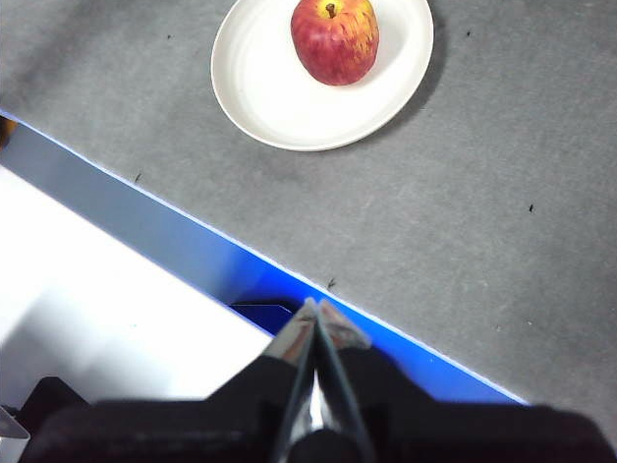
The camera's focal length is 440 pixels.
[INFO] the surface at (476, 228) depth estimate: 337 mm
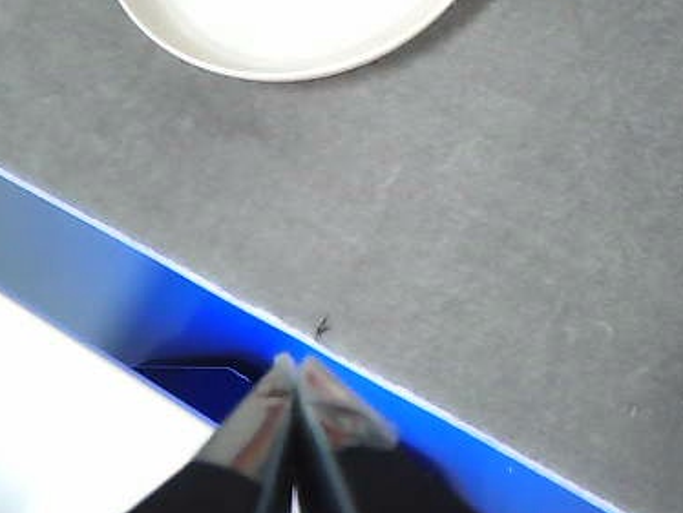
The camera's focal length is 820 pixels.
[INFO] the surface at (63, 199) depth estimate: 394 mm
